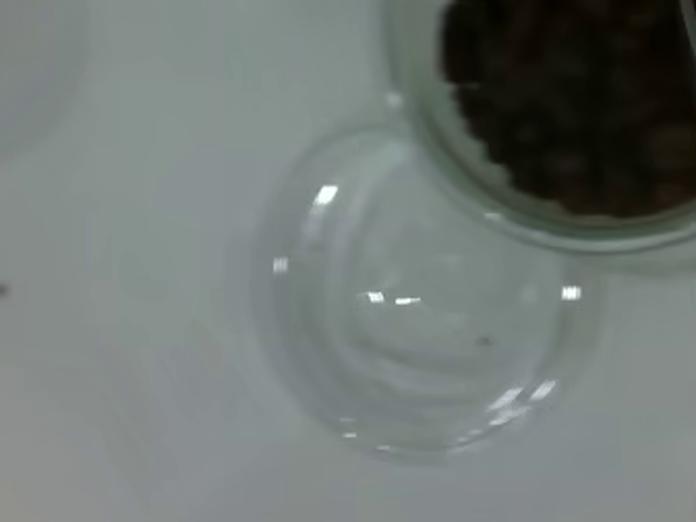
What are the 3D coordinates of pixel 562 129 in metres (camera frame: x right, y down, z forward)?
(0.038, -0.024, 0.225)

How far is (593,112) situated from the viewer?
0.729 ft

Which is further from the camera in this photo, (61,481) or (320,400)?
(61,481)

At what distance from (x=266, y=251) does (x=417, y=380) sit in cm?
5.6

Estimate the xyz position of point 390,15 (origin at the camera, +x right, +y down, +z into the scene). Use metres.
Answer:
(0.008, -0.047, 0.241)

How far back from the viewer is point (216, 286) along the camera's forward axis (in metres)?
0.351

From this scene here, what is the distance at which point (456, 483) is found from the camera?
31.5 cm

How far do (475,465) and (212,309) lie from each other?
0.286 feet

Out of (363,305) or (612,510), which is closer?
(612,510)

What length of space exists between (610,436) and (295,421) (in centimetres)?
8.6

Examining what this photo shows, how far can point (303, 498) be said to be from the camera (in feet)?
1.104

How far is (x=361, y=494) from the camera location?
0.328 m

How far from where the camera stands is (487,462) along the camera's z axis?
0.311m

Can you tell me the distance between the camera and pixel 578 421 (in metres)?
0.300

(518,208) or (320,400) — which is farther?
(320,400)

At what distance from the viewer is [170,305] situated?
358 mm

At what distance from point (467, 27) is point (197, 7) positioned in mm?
140
